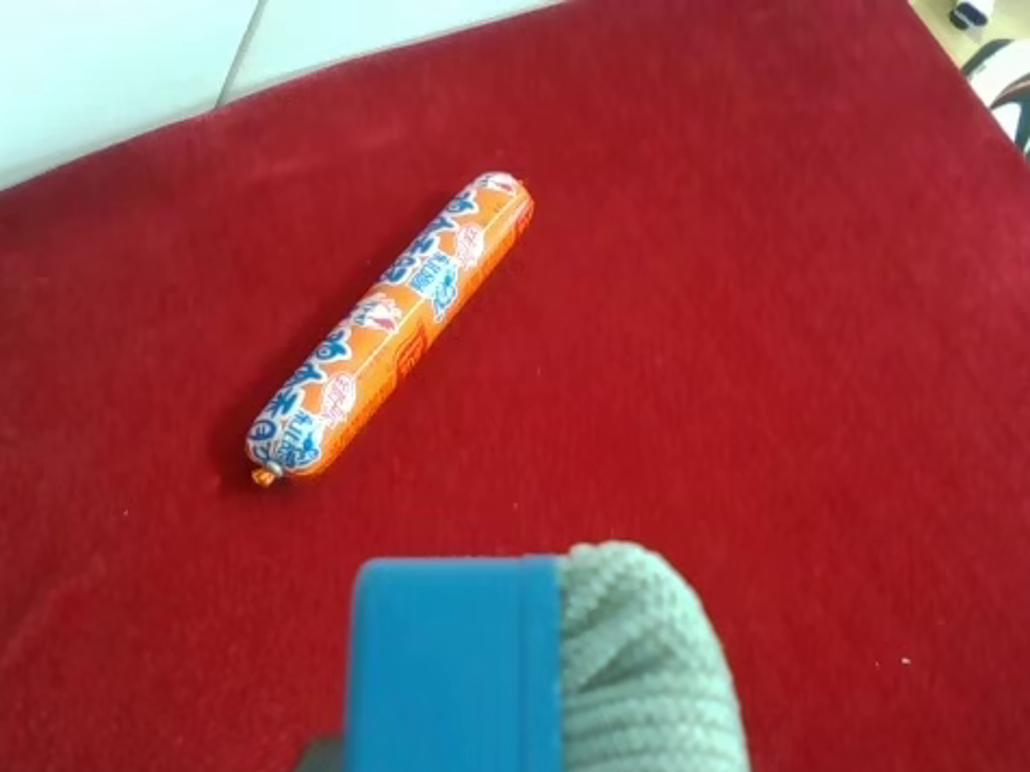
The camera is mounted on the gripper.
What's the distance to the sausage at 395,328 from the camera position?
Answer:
45.4 centimeters.
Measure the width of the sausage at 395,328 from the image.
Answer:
2.9 centimeters.
